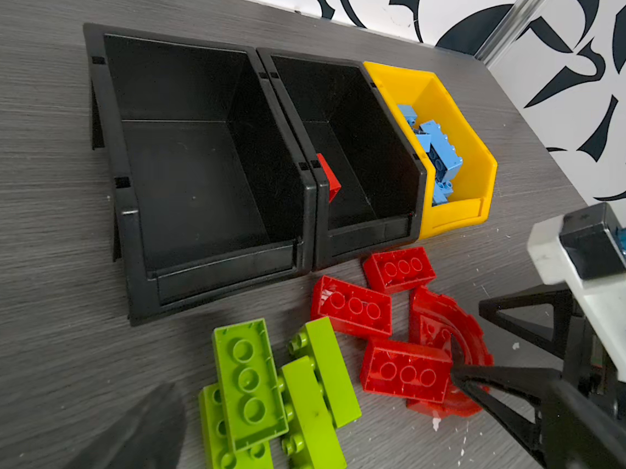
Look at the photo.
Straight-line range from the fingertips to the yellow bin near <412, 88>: 42 cm.
